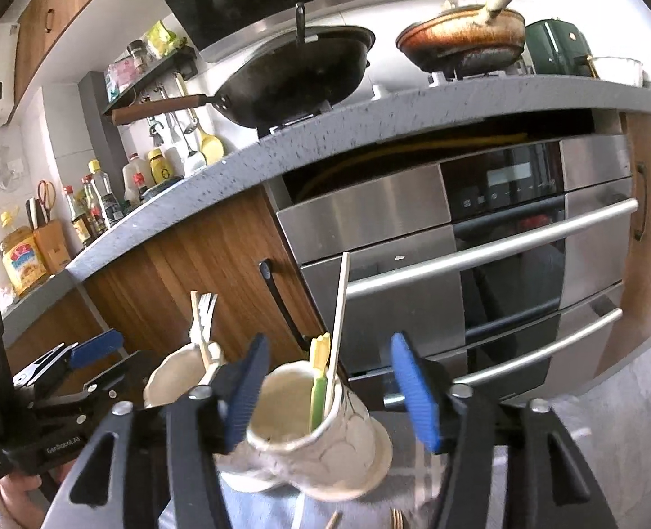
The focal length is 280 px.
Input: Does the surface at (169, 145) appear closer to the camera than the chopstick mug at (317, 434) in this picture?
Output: No.
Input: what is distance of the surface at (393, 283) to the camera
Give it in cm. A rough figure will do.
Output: Somewhere near 30cm.
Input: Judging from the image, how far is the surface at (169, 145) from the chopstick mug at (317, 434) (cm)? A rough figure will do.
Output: Straight line: 100cm.
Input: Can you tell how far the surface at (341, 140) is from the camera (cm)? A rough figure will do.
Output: Looks like 25cm.
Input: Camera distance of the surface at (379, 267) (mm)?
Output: Maybe 343mm.
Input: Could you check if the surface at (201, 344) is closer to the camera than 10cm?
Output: No.
